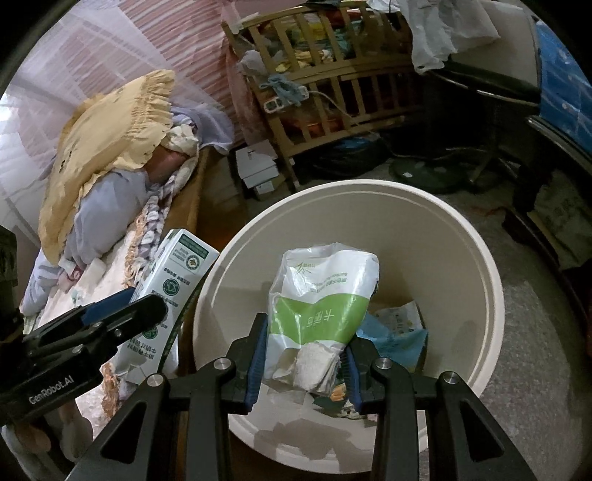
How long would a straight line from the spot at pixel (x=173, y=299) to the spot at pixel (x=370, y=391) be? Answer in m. around 0.131m
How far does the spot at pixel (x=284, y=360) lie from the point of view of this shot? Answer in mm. around 97mm
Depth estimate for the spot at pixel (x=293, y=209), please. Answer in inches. around 10.1in
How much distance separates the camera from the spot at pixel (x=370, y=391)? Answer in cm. around 6.7cm
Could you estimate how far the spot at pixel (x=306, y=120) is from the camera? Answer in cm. around 80.3cm
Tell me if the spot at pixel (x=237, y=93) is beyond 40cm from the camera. yes
